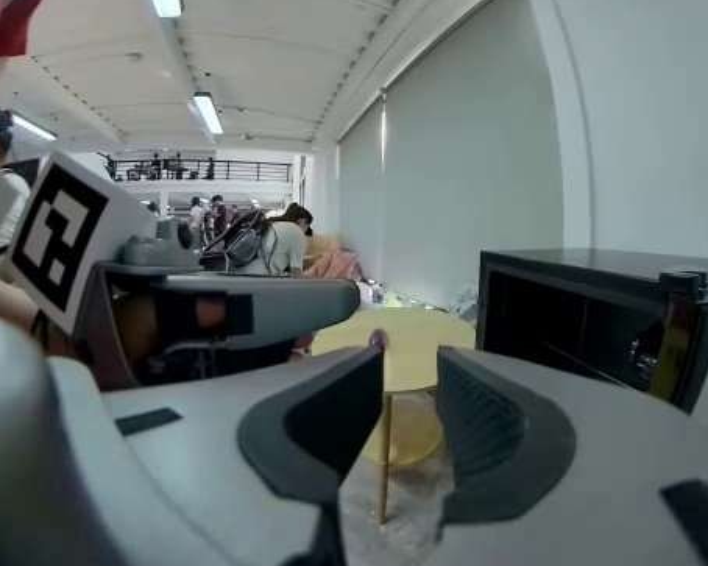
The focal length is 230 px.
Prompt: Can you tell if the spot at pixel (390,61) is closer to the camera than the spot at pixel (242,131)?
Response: yes

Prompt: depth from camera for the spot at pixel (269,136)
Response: approximately 3.66 m

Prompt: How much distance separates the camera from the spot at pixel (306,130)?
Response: approximately 3.52 m

